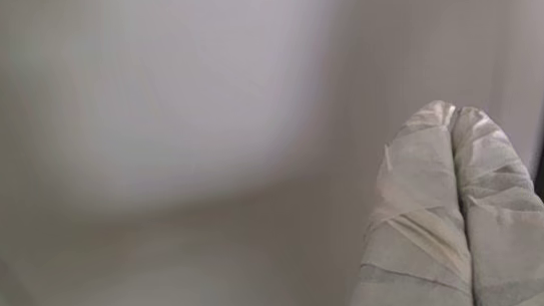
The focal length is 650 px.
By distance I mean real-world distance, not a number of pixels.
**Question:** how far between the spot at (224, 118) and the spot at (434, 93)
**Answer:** About 19.0 cm apart.

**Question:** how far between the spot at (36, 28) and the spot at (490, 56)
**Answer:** About 36.2 cm apart.

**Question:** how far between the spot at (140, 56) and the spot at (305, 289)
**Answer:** About 35.8 cm apart.

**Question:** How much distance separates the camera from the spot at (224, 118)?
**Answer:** 51.7 cm, roughly.

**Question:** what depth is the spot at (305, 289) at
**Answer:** It's roughly 72.0 cm from the lens.

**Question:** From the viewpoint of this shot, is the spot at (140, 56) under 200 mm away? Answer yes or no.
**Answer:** no

